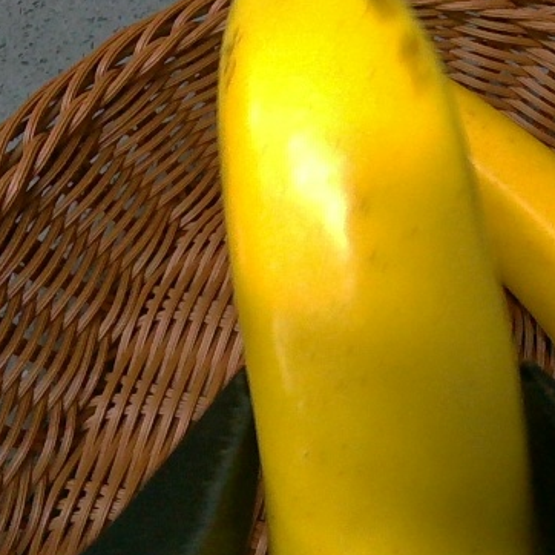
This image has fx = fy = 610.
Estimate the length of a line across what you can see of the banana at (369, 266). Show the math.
Actual size ~ 3.3 cm
Endpoints: (233, 284), (488, 251)
Apparent size = sqrt((488 - 233)**2 + (284 - 251)**2) = 257 px
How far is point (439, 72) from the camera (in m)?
0.080
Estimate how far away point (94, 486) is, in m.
0.189
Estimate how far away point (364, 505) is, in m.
0.071
